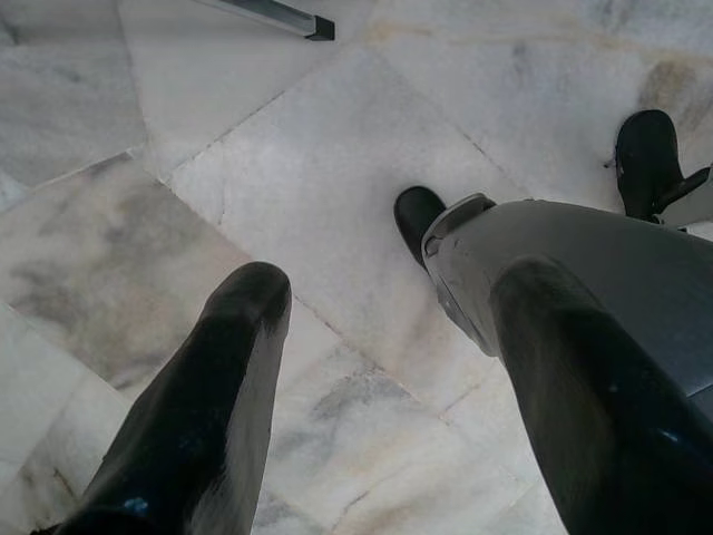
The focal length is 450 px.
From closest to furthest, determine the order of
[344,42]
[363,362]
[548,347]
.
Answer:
[548,347]
[344,42]
[363,362]

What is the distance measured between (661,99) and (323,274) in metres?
0.49

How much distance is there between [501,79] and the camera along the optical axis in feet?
1.81

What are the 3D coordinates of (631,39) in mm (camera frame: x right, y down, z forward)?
(343, -282, 540)

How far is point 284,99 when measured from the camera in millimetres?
562

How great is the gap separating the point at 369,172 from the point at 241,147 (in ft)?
0.56

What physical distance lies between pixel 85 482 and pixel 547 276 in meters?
0.83

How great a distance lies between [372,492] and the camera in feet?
2.21

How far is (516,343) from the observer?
9.1 centimetres

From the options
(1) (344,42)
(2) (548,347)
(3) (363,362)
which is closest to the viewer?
(2) (548,347)

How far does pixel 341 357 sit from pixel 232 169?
0.30m

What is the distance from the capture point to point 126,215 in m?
0.60

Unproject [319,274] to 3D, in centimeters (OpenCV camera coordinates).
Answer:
(-4.8, 0.9, 60.9)

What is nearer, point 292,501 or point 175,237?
point 175,237

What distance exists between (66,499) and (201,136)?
613 mm

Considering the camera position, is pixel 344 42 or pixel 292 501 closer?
pixel 344 42

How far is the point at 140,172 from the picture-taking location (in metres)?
0.59

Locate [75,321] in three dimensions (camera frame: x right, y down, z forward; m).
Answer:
(-0.403, 0.078, 0.635)

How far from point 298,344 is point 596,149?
0.48m

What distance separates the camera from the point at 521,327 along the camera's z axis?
0.289 ft

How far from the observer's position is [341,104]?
562mm

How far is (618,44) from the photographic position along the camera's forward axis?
54.1 cm

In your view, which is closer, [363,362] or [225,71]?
[225,71]
